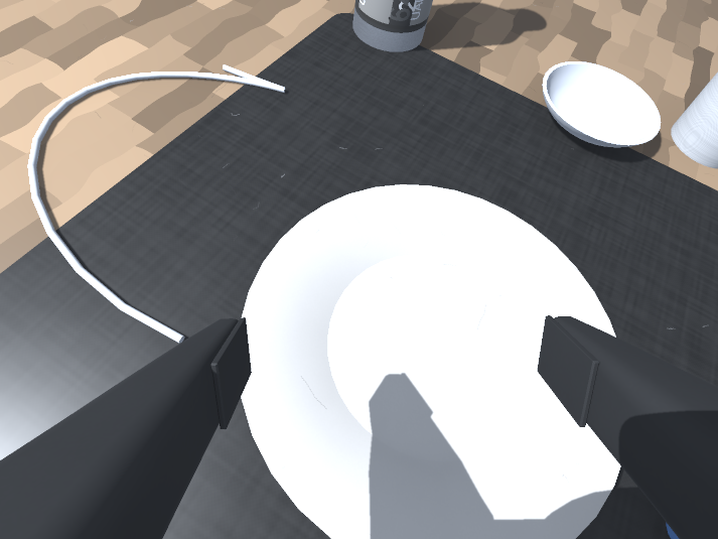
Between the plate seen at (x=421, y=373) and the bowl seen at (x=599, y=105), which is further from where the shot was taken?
the bowl
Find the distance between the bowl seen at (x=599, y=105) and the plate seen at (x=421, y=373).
roughly 26.2 centimetres
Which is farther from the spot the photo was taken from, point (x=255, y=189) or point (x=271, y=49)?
point (x=271, y=49)
